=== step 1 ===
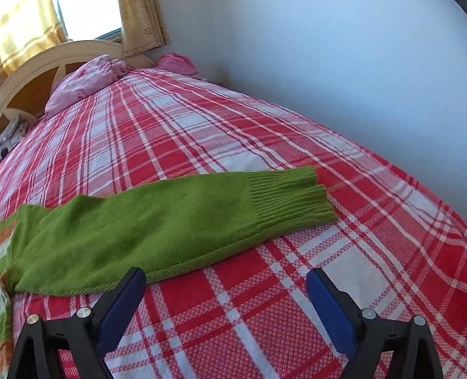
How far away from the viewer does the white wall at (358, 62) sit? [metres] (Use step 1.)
Approx. 0.722 meters.
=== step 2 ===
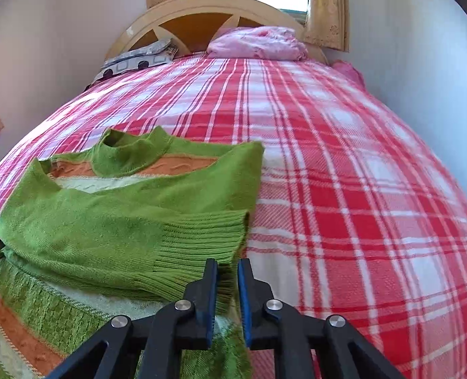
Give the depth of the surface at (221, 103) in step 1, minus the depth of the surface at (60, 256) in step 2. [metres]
0.271 meters.
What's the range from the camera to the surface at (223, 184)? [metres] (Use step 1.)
Approx. 0.198 meters.
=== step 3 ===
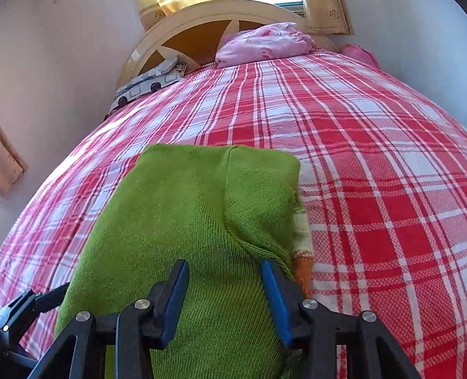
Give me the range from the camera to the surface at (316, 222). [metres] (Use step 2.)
Approx. 0.181 meters.
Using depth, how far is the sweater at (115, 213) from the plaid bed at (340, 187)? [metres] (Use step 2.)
Approx. 0.240 meters.
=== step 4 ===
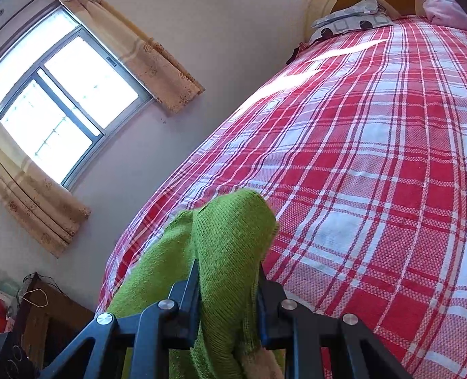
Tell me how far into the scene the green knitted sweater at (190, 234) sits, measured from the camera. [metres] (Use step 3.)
Approx. 0.145 meters.
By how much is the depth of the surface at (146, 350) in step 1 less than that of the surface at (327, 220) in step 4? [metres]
0.097 meters.
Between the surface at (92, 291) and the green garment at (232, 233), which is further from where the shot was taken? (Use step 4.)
The surface at (92, 291).
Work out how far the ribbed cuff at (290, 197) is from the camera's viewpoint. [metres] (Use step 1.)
Approx. 0.173 meters.
